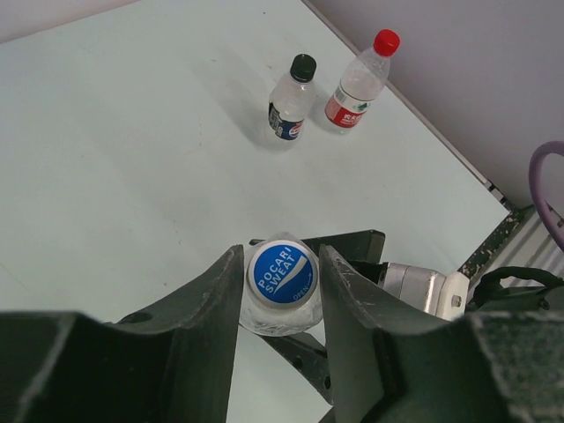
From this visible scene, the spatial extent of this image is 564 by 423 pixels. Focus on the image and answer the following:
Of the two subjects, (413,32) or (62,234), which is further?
(413,32)

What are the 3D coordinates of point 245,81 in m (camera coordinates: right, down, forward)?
(-0.068, -0.227, 0.587)

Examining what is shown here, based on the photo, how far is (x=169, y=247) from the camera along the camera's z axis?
1.490 feet

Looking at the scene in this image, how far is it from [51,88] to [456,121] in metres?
0.695

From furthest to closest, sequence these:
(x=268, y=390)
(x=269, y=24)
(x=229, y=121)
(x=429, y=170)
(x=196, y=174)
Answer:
1. (x=269, y=24)
2. (x=429, y=170)
3. (x=229, y=121)
4. (x=196, y=174)
5. (x=268, y=390)

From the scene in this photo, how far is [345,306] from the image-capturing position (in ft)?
0.284

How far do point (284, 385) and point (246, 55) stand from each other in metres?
0.532

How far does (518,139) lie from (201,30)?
0.591 metres

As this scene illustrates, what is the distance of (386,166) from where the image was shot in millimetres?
581

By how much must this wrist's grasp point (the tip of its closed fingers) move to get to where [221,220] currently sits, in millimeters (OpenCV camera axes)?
(-87, -8, 334)

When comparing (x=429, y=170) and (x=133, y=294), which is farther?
(x=429, y=170)

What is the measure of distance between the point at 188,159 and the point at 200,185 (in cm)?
4.7

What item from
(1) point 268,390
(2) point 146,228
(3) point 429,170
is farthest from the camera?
(3) point 429,170

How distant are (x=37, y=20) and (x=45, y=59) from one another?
0.217 ft

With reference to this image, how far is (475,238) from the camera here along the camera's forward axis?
566 millimetres

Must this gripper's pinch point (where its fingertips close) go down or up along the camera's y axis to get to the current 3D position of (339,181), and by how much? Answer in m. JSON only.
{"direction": "up", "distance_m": 0.069}

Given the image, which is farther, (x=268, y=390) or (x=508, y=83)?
(x=508, y=83)

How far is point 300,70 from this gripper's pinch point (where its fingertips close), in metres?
0.331

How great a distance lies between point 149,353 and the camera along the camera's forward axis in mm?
48

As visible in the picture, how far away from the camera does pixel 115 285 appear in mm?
422

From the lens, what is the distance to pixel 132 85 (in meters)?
0.537

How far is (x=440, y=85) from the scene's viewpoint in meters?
0.647

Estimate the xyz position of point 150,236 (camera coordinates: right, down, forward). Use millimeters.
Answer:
(-178, 30, 454)

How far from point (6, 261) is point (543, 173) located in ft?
2.677

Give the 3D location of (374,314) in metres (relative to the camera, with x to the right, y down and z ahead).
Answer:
(0.021, 0.023, 0.080)

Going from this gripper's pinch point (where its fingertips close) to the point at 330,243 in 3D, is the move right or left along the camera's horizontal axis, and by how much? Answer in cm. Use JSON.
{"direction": "right", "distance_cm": 3.6}

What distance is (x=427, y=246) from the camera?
540 millimetres
